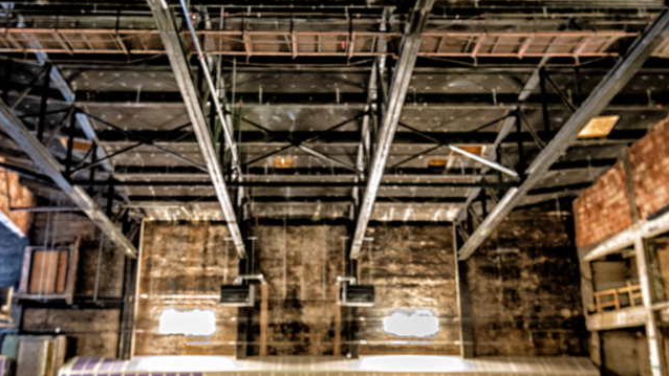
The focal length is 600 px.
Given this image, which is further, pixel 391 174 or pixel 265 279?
pixel 265 279

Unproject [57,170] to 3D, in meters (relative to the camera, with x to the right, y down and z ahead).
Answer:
(-5.73, -0.37, 12.02)

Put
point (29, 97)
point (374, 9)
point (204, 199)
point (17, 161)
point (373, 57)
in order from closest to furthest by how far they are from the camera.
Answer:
point (374, 9)
point (373, 57)
point (29, 97)
point (17, 161)
point (204, 199)

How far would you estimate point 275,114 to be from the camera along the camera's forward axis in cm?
1376

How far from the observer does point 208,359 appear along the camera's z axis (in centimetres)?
1964

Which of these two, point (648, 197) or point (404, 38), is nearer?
point (404, 38)

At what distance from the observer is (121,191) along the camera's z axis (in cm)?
1873

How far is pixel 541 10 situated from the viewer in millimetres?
8198

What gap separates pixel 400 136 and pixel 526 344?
32.5ft

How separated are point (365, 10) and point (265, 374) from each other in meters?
13.9

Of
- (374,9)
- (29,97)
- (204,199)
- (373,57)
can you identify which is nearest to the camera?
(374,9)

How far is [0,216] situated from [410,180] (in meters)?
11.8

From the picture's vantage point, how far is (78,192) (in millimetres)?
13529

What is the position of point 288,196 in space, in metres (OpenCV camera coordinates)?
(-1.48, 0.24, 19.05)

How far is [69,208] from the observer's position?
62.5 feet

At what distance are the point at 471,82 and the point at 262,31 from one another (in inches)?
226

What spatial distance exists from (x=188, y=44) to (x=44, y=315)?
14623 millimetres

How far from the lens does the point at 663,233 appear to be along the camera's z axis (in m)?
16.1

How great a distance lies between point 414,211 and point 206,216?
704 centimetres

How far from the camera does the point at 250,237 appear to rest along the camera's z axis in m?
20.7

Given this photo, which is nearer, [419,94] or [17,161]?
[419,94]

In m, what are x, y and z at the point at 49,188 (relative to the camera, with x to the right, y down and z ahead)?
(-8.81, -0.01, 18.02)

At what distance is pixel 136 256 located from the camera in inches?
789
